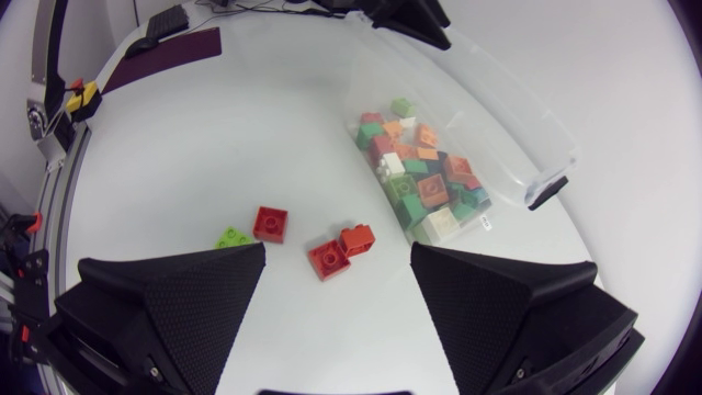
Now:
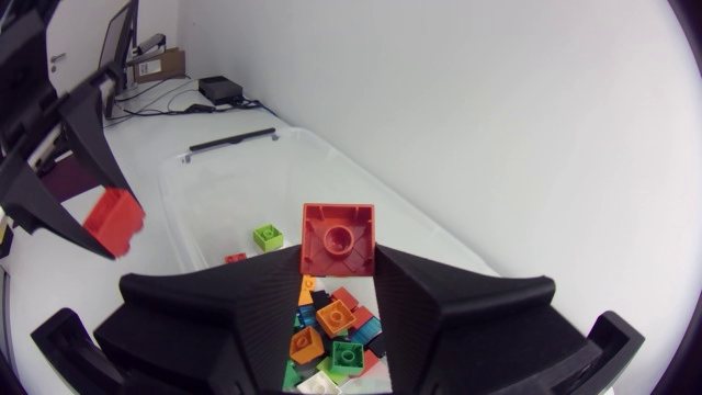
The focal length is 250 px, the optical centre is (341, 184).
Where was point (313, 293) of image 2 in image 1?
[438, 152]
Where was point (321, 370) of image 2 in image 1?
[447, 207]
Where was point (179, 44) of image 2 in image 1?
out of view
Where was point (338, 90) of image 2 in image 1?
[458, 18]
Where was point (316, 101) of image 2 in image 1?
hidden
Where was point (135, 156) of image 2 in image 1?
[256, 38]
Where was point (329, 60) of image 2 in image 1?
out of view
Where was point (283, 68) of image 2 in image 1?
out of view
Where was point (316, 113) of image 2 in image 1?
hidden
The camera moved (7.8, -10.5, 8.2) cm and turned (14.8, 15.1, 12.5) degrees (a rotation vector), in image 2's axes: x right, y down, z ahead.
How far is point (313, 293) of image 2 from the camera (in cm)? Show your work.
Same point in image 1: (438, 152)
Lens distortion: too large to triangulate
Depth ≈ 28.4 cm
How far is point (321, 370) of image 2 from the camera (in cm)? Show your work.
Same point in image 1: (447, 207)
Lens distortion: too large to triangulate
Depth ≈ 20.3 cm
